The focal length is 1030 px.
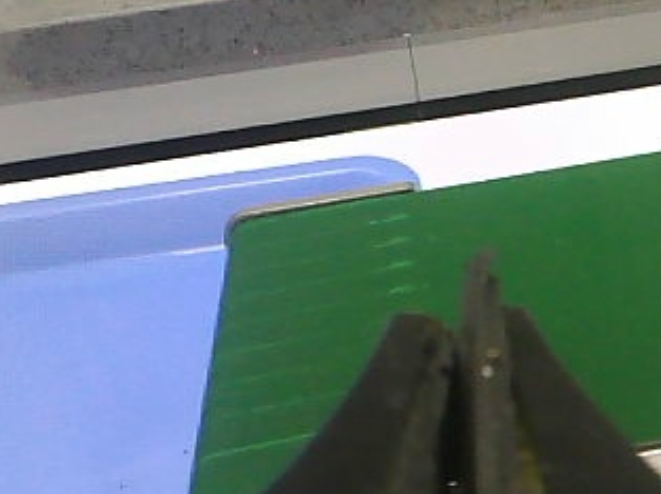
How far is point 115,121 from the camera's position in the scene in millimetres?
621

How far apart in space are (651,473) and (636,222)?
320 millimetres

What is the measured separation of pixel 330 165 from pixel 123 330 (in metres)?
0.125

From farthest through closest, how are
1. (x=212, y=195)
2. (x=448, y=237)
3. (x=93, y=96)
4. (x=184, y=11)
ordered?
1. (x=93, y=96)
2. (x=184, y=11)
3. (x=212, y=195)
4. (x=448, y=237)

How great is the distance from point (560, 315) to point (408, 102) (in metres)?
0.276

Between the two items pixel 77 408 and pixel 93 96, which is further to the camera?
pixel 93 96

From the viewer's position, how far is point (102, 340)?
50.4 cm

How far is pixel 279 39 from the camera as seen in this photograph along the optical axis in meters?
0.583

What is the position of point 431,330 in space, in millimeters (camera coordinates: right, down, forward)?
(11, 9, 109)

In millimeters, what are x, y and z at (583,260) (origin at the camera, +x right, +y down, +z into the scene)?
(93, 6, 377)

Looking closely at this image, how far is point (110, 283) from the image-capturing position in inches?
21.15

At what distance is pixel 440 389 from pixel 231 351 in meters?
0.285

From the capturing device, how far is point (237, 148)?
635 mm

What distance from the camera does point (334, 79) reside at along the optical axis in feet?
1.968

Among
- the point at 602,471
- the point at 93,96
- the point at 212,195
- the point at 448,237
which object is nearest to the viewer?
the point at 602,471

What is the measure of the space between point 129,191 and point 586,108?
25.6 cm

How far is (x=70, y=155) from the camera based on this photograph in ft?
2.090

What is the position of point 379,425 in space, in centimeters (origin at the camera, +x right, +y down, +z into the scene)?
(0.4, 1.5, 9.1)

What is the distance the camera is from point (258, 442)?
344 millimetres

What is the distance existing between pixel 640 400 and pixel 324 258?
0.142 m

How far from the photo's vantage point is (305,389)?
0.358m

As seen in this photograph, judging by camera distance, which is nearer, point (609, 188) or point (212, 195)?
point (609, 188)

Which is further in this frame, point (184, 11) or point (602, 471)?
point (184, 11)
